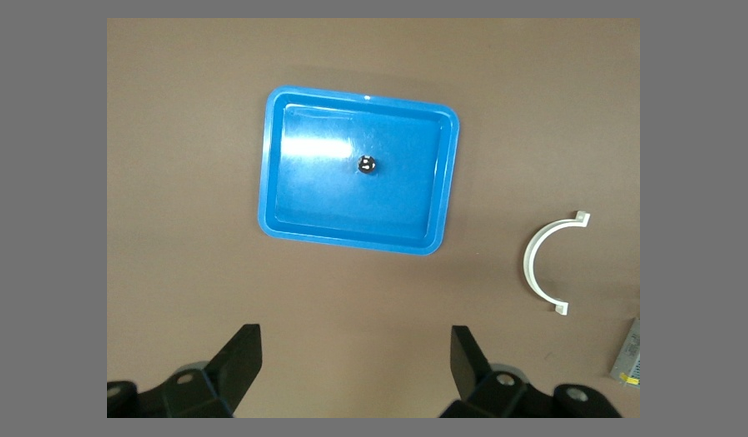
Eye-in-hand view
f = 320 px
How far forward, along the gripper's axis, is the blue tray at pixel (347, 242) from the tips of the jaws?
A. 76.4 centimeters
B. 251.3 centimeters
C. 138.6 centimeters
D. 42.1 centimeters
D
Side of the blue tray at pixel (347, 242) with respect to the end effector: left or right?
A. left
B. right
A
